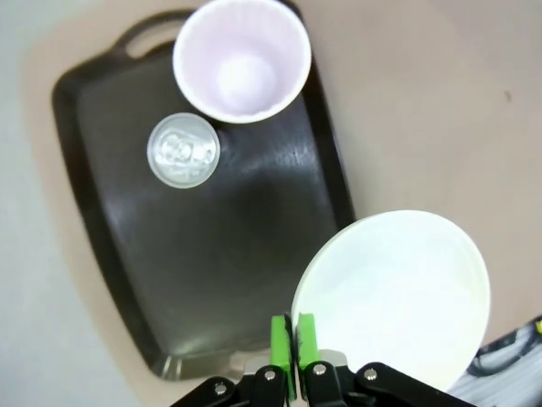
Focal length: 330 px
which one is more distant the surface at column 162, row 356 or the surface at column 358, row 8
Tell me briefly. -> The surface at column 162, row 356 is farther.
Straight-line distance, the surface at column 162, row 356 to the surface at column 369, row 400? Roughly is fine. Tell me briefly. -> My estimate is 0.37 meters.
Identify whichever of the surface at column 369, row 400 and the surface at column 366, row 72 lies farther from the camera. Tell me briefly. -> The surface at column 366, row 72, by depth.
